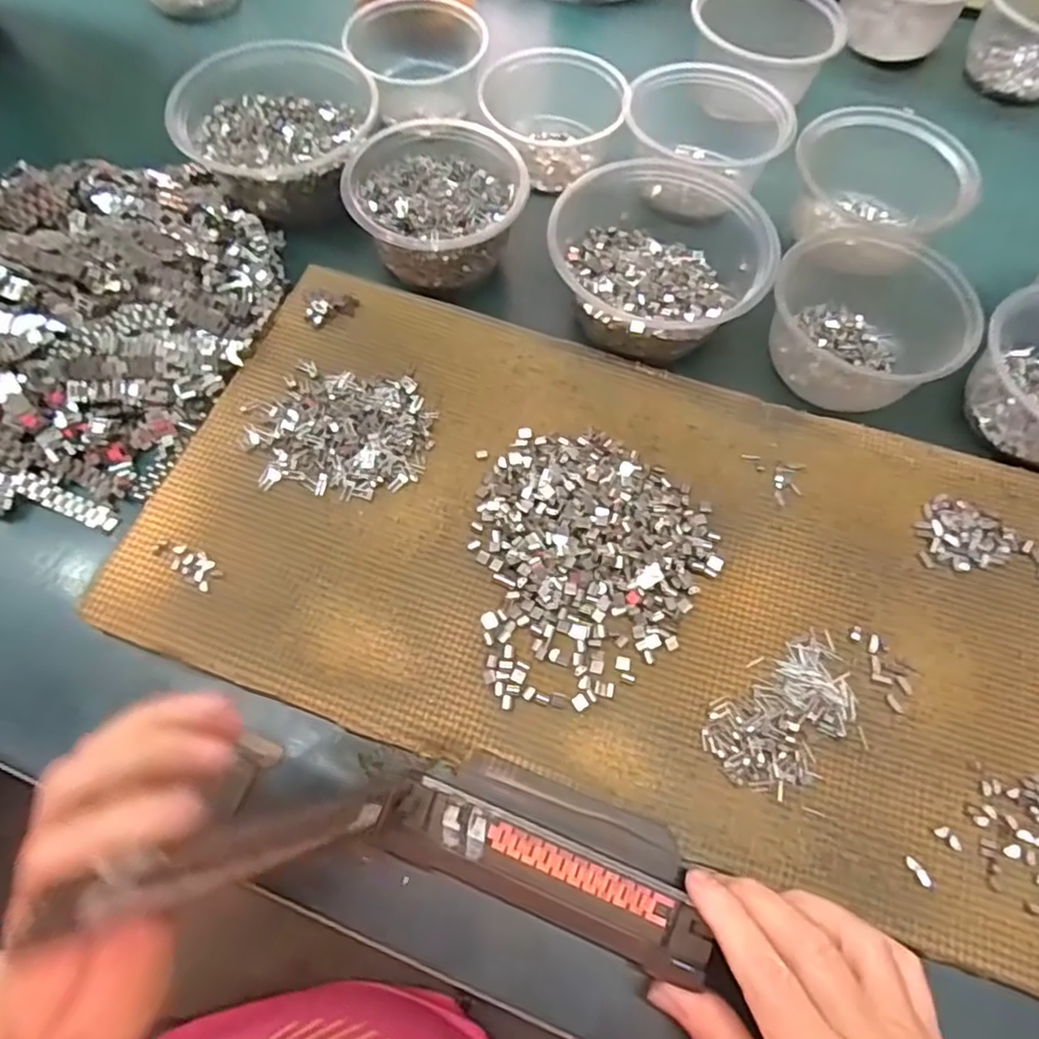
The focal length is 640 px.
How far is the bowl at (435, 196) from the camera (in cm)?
43.3
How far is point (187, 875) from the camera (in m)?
0.218
